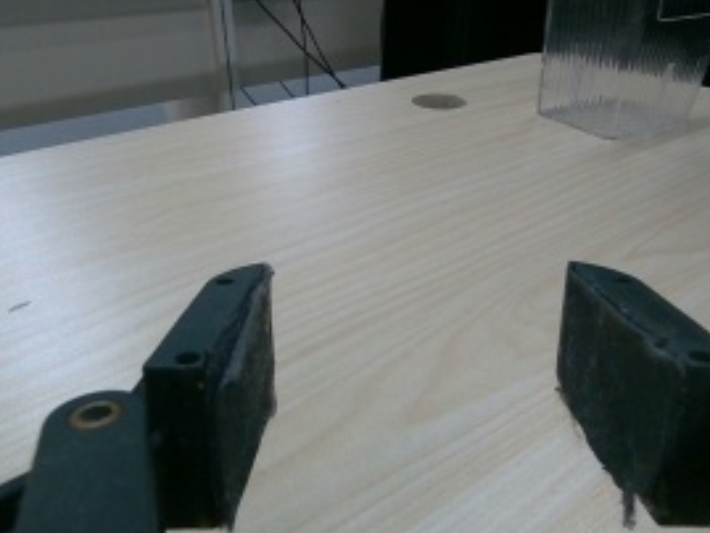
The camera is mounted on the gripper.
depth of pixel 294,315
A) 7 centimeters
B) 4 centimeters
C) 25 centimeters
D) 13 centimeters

C

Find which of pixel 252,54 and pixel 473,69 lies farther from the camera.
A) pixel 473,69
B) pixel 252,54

B

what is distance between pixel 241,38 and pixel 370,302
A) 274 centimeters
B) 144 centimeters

B

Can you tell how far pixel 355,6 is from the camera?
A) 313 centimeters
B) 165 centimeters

B

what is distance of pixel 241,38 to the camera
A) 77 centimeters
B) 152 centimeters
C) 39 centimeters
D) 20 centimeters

B

